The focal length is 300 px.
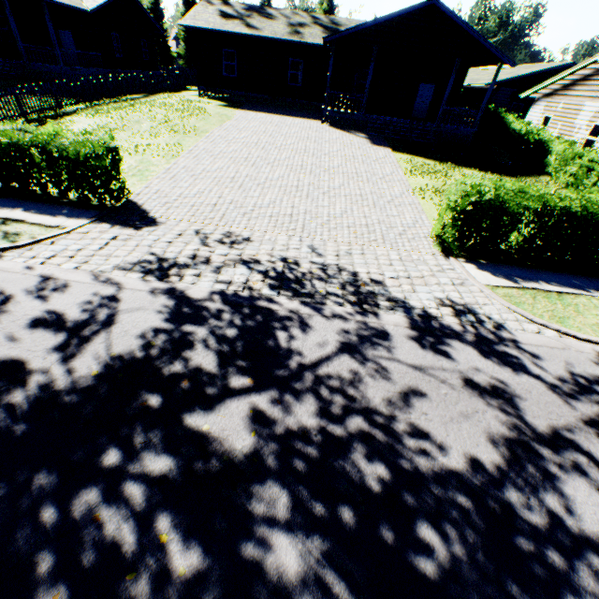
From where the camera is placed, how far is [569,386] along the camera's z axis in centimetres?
520

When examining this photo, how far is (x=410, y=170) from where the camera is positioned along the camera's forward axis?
14852mm

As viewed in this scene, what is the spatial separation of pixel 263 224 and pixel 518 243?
805cm

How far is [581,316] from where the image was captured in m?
6.88

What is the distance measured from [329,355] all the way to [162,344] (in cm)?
278

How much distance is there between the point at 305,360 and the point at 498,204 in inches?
270

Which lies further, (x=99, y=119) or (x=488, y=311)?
(x=99, y=119)

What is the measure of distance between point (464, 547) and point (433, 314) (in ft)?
13.5

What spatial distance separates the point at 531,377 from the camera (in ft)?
17.3

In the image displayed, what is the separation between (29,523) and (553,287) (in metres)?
10.8

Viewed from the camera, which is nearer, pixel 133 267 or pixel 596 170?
pixel 133 267

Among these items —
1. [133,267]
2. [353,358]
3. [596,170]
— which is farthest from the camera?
[596,170]

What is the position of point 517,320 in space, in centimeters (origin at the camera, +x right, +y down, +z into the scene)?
(479, 46, 659)

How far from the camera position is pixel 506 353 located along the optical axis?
570 centimetres

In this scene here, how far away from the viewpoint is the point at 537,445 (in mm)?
4223

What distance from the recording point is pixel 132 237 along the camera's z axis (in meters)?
7.55

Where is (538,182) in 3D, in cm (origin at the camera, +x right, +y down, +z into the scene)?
(1309, -643, 1639)

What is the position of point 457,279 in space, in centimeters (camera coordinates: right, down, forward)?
(406, -52, 772)

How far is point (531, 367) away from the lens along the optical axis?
5.47 meters

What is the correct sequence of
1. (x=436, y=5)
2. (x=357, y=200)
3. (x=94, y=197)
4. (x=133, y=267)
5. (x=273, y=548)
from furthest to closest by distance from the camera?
(x=436, y=5) > (x=357, y=200) > (x=94, y=197) > (x=133, y=267) > (x=273, y=548)

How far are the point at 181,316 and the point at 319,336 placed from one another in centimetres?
256

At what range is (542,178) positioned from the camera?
17000 millimetres
